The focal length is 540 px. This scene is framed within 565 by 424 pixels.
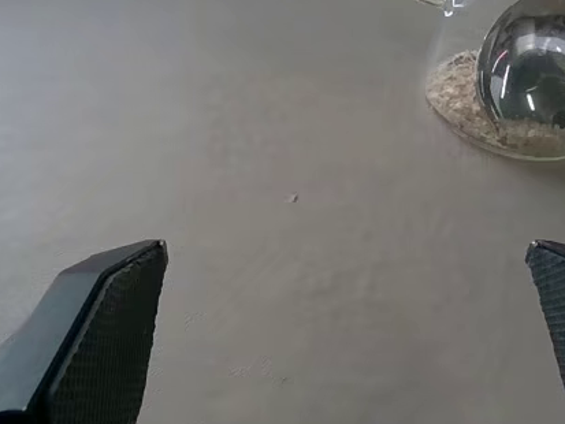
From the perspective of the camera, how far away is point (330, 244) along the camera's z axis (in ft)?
0.486

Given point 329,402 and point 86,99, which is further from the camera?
point 86,99

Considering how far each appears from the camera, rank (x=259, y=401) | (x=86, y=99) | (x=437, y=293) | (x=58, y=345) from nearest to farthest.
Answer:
(x=58, y=345), (x=259, y=401), (x=437, y=293), (x=86, y=99)

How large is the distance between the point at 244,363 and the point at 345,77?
118 mm

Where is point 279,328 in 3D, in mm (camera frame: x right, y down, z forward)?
(-1, 28, 128)

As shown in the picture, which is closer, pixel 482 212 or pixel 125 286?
pixel 125 286

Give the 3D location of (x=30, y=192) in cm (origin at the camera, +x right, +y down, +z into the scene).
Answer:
(-6.7, -0.5, 14.6)

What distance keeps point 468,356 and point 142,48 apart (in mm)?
146

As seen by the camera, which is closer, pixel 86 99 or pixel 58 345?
pixel 58 345

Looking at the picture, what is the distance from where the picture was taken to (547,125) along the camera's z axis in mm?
183

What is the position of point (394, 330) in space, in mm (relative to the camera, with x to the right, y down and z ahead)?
(27, 29, 131)

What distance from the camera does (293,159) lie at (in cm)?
16.8

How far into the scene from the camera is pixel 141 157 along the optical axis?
15.9 cm

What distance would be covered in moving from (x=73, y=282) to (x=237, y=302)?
0.058 meters

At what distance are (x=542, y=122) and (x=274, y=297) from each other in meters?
0.116

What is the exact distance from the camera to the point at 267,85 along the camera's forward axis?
0.615 feet

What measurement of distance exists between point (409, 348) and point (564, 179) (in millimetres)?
90

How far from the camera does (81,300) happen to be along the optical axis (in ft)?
0.236

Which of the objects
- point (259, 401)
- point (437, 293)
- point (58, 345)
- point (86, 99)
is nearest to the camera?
point (58, 345)

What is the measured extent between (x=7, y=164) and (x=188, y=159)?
1.94 inches

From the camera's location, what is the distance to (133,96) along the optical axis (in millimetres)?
176

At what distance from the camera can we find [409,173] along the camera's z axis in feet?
0.562

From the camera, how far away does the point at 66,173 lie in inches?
5.99
